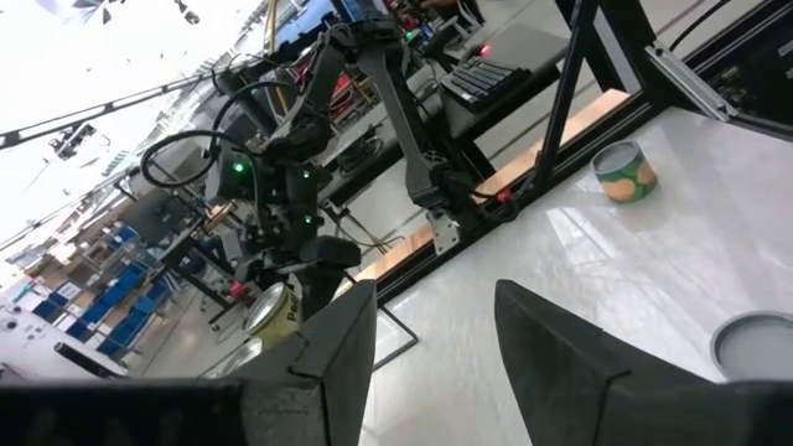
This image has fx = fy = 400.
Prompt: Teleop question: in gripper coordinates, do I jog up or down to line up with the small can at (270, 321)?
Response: down

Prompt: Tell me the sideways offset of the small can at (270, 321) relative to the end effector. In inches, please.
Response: left 5.7 in

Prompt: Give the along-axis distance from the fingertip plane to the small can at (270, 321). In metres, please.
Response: approximately 0.257 m

